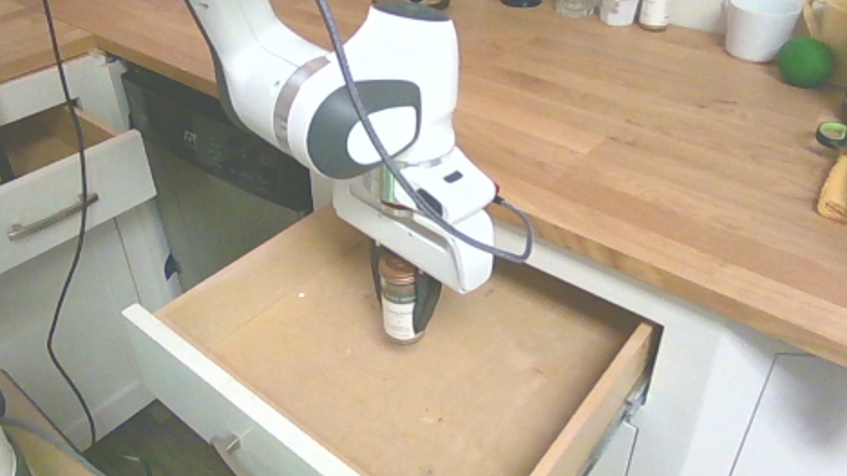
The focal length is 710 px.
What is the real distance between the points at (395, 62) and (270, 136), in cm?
12.3
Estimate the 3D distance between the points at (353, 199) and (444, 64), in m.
0.21
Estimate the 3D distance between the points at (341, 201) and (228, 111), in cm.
17.8
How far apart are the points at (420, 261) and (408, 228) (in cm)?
3.5
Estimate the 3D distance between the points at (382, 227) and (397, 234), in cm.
2.1
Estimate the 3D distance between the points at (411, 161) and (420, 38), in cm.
11.4
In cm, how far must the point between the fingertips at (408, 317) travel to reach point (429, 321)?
2.9
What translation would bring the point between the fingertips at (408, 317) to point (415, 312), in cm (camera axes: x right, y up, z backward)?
0.7, 1.3, 3.4
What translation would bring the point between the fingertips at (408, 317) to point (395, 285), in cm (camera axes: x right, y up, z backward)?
-1.4, 3.7, 0.5
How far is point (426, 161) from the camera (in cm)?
63.9
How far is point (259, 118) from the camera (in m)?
0.60
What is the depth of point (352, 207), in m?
0.75
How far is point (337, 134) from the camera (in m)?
0.54
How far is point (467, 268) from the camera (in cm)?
64.4
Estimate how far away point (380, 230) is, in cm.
72.8
